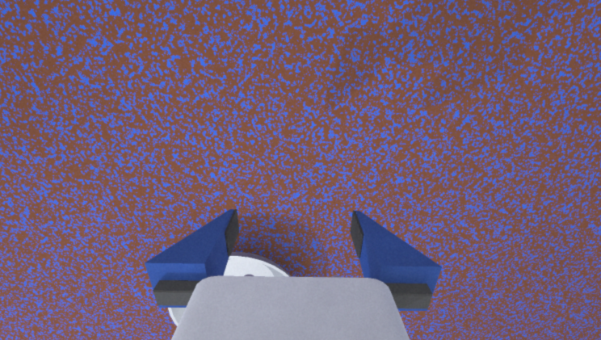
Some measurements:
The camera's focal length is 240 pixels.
the surface at 434,67 compared to the surface at 579,149, nearer: the surface at 434,67
the surface at 86,15 depth from viewpoint: 17.7 centimetres
the surface at 439,305 z-depth: 30.7 centimetres
